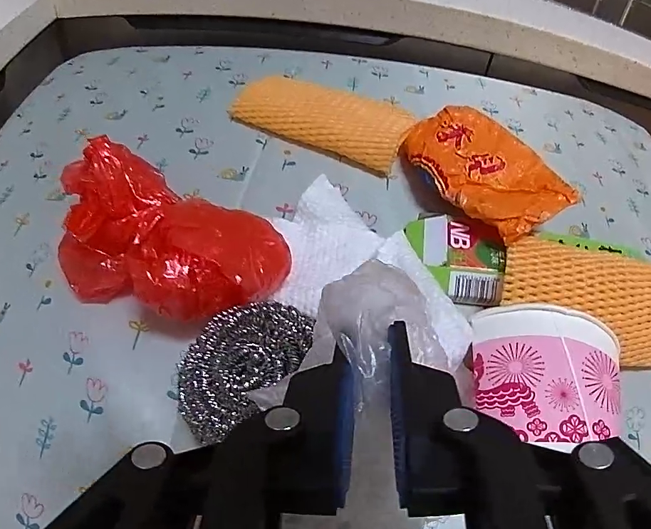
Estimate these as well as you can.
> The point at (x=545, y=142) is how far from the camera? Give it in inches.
About 13.8 inches from the camera.
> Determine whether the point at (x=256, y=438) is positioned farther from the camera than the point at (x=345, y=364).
no
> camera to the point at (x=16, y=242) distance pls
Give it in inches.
Estimated at 9.9 inches.
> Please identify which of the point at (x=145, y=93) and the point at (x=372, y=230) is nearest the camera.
I'd say the point at (x=372, y=230).
